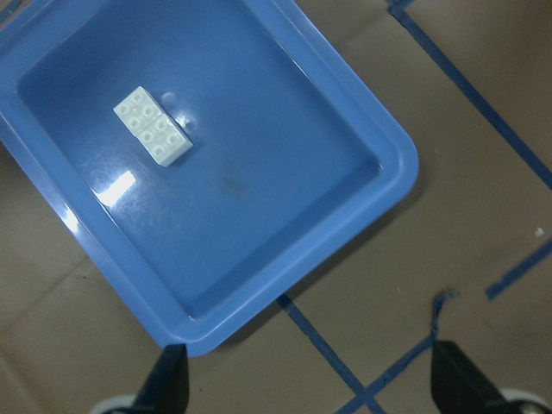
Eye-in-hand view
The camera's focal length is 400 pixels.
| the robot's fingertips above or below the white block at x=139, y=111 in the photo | below |
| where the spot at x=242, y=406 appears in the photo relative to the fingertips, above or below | below |
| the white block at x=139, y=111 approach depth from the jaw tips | 19.6 cm |
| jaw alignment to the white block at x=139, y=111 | left by 13.1 cm, up by 11.8 cm |
